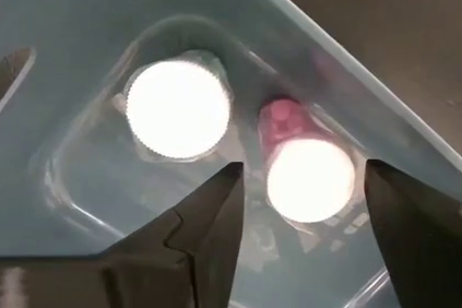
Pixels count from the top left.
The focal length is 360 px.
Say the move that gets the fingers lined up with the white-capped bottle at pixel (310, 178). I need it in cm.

0.1 centimetres to the left; 0.1 centimetres up

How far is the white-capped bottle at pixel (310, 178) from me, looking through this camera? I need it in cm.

about 10.8 centimetres

